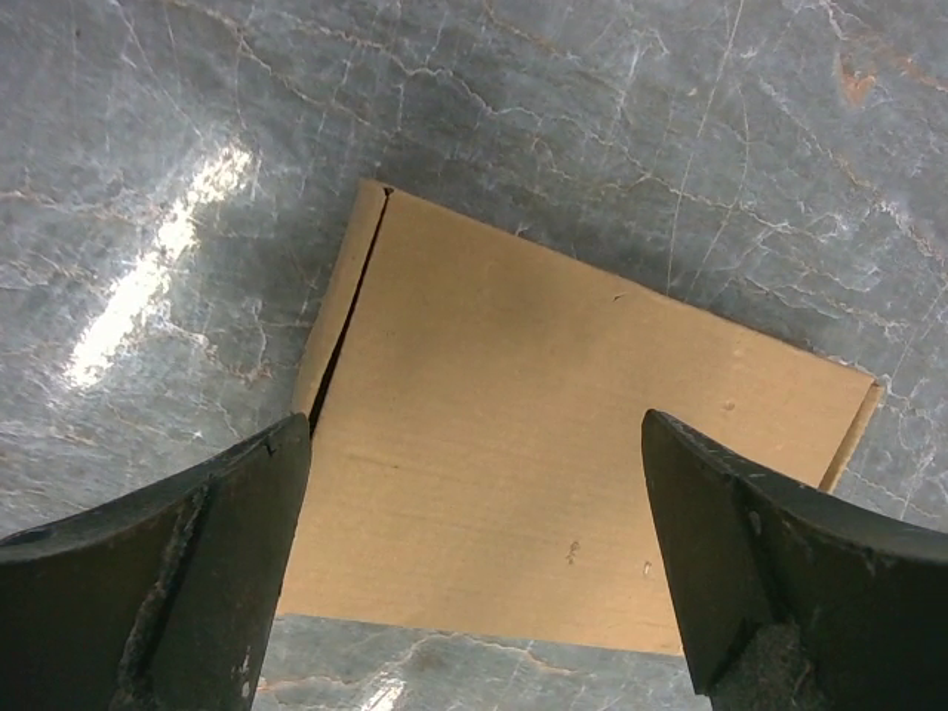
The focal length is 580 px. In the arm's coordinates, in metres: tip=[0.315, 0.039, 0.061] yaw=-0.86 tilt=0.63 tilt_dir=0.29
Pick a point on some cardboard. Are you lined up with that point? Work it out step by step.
Cardboard: pixel (476, 504)
Spot straight below the gripper: (455, 405)
Error right in the image: about 0.006 m
Error up in the image: about -0.033 m
Image right, in the arm's axes = (cos(yaw), sin(yaw)) = (cos(-0.86), sin(-0.86)) = (0.652, -0.758)
Image up, in the arm's axes = (-sin(yaw), cos(yaw)) = (0.758, 0.652)
Move = error right * image right + error up * image up = 0.006 * (0.652, -0.758) + (-0.033) * (0.758, 0.652) = (-0.021, -0.026) m
Target = tip + move = (0.315, 0.039) + (-0.021, -0.026) = (0.294, 0.013) m
Length of the move = sqrt((-0.021)^2 + (-0.026)^2) = 0.033 m
Lined up (within 0.02 m)? 0.033 >= 0.02, so no
